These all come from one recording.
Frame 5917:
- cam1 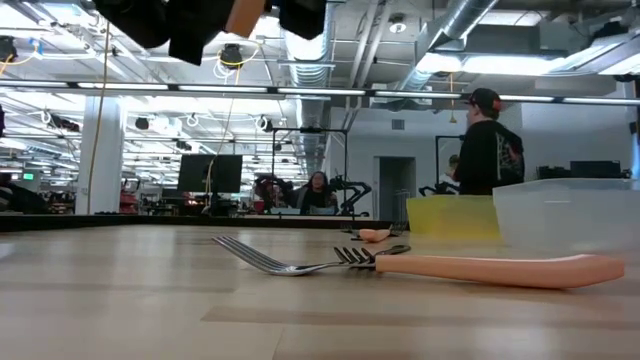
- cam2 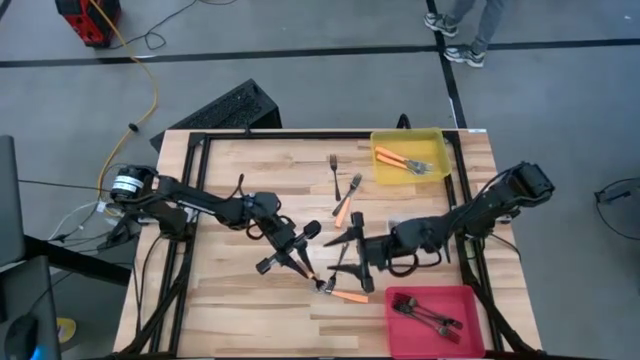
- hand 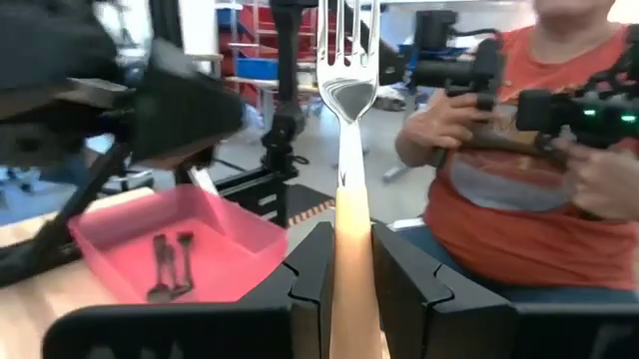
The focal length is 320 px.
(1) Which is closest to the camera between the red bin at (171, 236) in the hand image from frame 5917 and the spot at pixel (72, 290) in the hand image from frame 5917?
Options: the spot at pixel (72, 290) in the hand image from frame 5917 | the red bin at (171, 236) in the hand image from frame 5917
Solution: the spot at pixel (72, 290) in the hand image from frame 5917
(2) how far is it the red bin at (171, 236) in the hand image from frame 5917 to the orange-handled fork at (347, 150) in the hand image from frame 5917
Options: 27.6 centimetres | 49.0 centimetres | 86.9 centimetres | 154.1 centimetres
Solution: 49.0 centimetres
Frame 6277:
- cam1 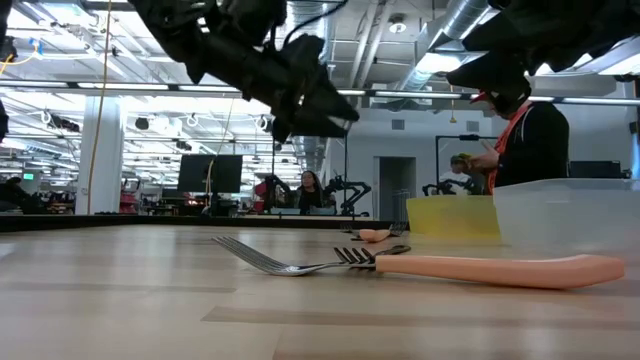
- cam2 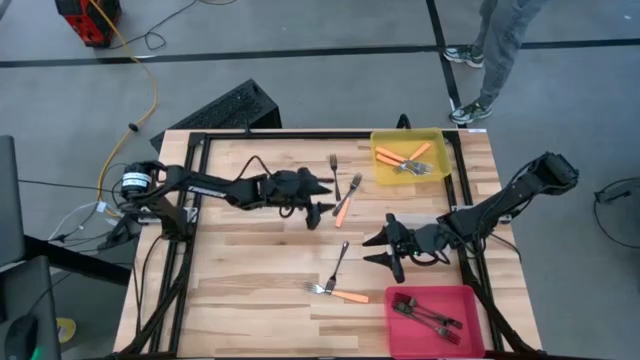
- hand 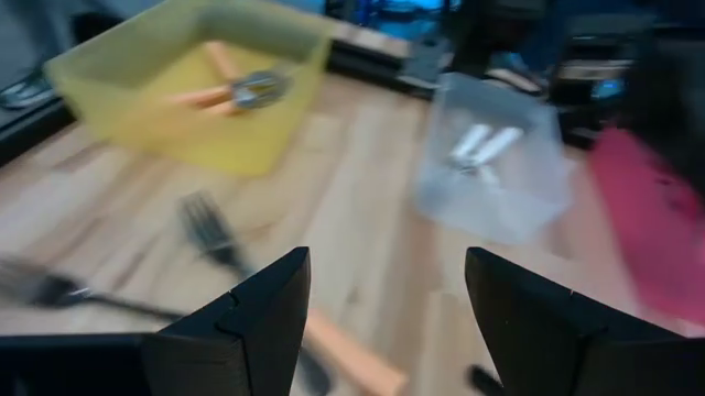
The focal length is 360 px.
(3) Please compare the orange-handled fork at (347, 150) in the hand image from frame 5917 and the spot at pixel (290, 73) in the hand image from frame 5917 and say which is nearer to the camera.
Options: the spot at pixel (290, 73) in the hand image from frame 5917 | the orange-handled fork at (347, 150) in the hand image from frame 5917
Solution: the orange-handled fork at (347, 150) in the hand image from frame 5917
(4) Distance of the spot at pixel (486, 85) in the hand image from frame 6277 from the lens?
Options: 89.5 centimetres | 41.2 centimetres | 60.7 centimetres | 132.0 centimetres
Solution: 41.2 centimetres
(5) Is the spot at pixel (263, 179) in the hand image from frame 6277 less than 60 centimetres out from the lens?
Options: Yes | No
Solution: Yes
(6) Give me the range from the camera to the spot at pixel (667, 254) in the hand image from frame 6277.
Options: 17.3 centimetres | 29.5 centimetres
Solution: 29.5 centimetres
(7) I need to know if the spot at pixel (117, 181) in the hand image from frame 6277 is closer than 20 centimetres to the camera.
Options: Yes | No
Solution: No
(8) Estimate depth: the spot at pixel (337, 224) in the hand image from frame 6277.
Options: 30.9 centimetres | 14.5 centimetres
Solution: 30.9 centimetres
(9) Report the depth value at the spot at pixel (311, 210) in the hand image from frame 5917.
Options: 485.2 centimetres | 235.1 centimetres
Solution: 235.1 centimetres
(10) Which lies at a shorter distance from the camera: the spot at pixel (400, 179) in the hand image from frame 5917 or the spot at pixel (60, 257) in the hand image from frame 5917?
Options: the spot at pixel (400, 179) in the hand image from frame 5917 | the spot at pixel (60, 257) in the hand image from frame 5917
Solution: the spot at pixel (60, 257) in the hand image from frame 5917
